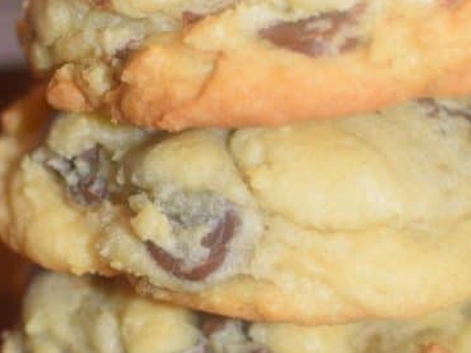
Camera distance of the stack of cookies at pixel (293, 174)? Answer in cm. Answer in a sentence. -> The stack of cookies at pixel (293, 174) is at a depth of 35.4 cm.
What's the distance between the chocolate chip at pixel (319, 33) and the middle cookie at pixel (284, 209)? Answer in cm. Answer in a sentence. -> The middle cookie at pixel (284, 209) lies at a distance from the chocolate chip at pixel (319, 33) of about 2.3 cm.
the depth at the middle cookie at pixel (284, 209)? Answer in cm. Answer in a sentence. -> The middle cookie at pixel (284, 209) sits 35.3 cm from the camera.
Distance of the point at (36, 283) from the lens? Answer in cm. Answer in a sentence. -> The point at (36, 283) sits 38.6 cm from the camera.
At what distance from the camera does the chocolate chip at pixel (319, 33) appear? Answer in cm. Answer in a sentence. -> By my estimate, the chocolate chip at pixel (319, 33) is 34.5 cm from the camera.
Compute the depth of the point at (288, 197) in camera coordinates. Answer in cm. Answer in a sentence. -> Looking through the camera, the point at (288, 197) is about 35.3 cm away.
Tell me the distance from the viewpoint to the point at (146, 96). Answer in cm. Answer in a sentence. -> In this image, the depth of the point at (146, 96) is roughly 34.4 cm.
Estimate the camera's range to the point at (365, 177). Answer in cm. Answer in a sentence. -> The estimated depth of the point at (365, 177) from the camera is 35.5 cm.
